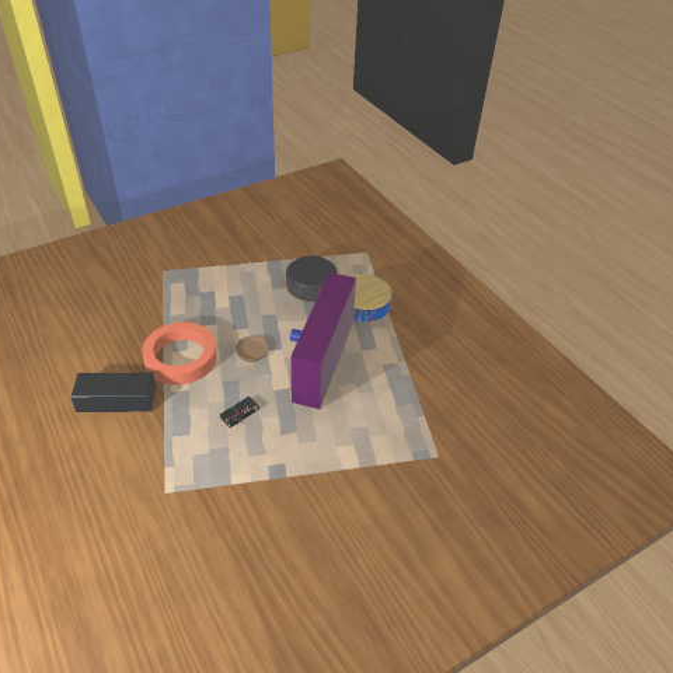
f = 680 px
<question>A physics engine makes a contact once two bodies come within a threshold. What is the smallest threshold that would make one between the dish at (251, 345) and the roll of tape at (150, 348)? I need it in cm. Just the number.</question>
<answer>3</answer>
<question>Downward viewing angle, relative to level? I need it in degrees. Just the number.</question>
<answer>45</answer>
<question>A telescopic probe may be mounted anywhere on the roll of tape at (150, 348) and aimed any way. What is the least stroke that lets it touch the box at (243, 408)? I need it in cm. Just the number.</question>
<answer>8</answer>
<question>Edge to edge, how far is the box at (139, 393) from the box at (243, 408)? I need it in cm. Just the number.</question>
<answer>10</answer>
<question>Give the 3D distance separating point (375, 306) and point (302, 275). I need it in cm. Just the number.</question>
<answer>14</answer>
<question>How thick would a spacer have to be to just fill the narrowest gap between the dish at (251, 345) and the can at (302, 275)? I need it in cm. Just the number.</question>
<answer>11</answer>
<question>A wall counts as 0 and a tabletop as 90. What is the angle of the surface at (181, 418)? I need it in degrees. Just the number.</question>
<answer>90</answer>
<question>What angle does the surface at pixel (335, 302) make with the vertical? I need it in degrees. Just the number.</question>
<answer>89</answer>
